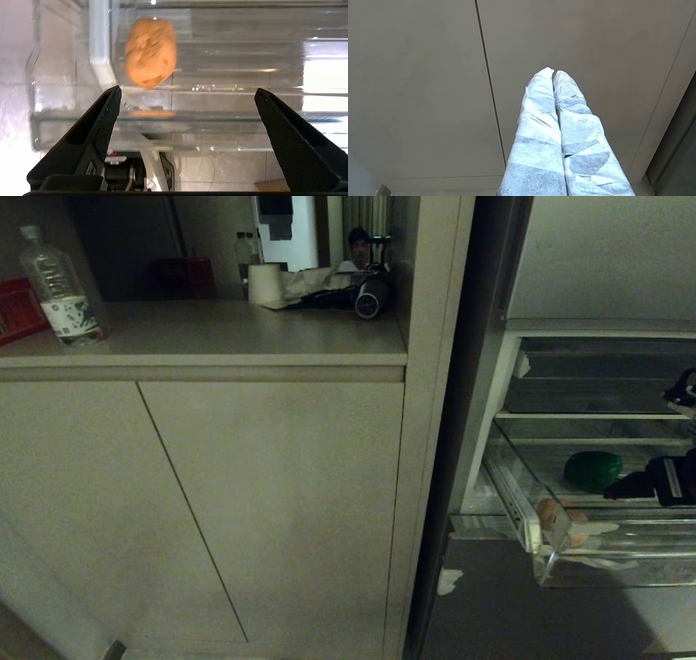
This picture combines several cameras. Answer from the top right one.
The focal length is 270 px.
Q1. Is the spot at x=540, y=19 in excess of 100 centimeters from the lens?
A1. No

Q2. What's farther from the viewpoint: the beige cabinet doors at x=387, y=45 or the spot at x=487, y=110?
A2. spot at x=487, y=110

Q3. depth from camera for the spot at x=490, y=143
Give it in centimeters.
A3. 88.8

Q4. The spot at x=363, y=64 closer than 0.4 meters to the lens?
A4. No

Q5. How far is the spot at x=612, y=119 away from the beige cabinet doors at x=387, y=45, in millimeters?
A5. 645

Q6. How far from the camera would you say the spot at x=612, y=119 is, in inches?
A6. 32.1

